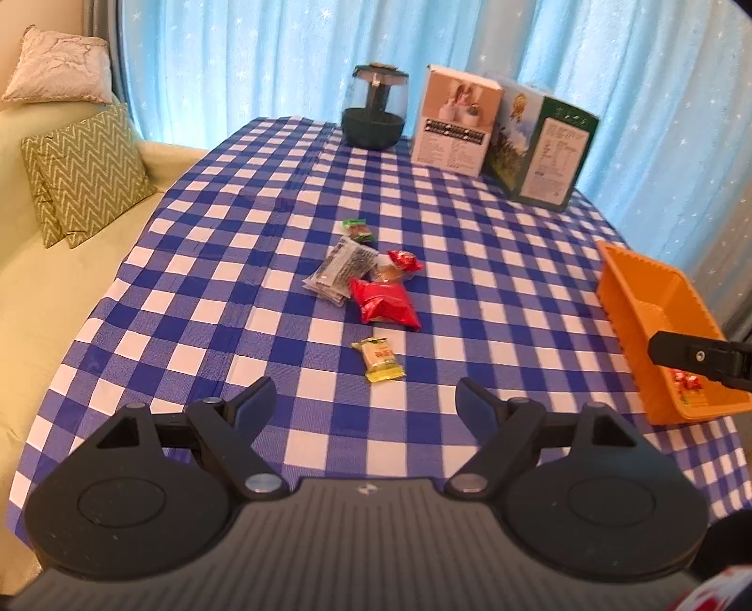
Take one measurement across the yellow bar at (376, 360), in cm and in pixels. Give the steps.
True span ≈ 2.6 cm
Edge pixels: (365, 365), (394, 354)
Span in pixels = sqrt((394 - 365)^2 + (365 - 354)^2) = 31 px
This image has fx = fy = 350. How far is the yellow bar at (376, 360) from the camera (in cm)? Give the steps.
Depth = focal length * true span / span in pixels = 350 * 2.6 / 31 = 29.4 cm
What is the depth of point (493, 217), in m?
0.509
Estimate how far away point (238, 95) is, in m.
0.925
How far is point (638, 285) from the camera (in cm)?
41.4
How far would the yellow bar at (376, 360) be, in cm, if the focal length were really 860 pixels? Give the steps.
Depth = focal length * true span / span in pixels = 860 * 2.6 / 31 = 72.1 cm
